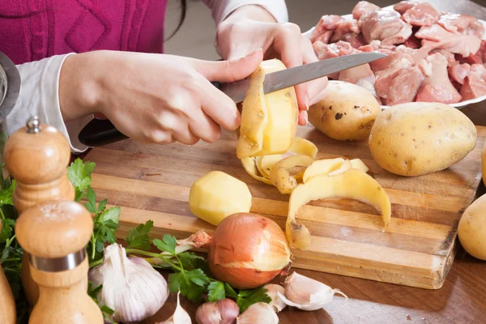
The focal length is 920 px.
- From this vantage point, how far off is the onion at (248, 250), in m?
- 0.734 m
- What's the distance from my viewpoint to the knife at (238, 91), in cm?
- 86.7 cm
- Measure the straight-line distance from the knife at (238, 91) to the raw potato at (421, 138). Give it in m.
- 0.186 m
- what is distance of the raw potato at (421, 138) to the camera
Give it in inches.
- 35.2 in
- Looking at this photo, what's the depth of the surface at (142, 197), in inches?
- 35.0 in
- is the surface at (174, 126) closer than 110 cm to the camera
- yes
